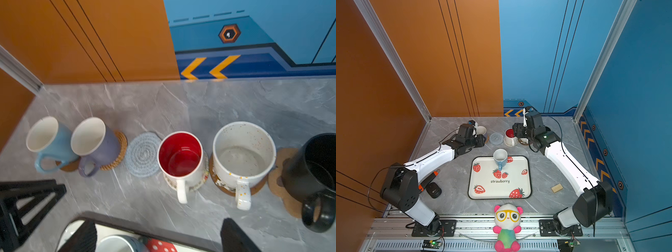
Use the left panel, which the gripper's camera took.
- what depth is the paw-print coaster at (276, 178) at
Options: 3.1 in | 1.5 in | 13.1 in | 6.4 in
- 13.1 in
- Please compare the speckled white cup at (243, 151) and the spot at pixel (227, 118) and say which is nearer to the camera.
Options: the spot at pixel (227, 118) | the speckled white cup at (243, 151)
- the speckled white cup at (243, 151)
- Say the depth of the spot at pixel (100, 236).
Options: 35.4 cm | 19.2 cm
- 35.4 cm
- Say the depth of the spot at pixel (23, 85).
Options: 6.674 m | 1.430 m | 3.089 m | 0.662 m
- 0.662 m
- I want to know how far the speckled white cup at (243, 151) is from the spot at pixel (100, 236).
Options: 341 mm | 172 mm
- 341 mm
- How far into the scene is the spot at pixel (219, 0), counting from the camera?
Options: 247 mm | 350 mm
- 350 mm
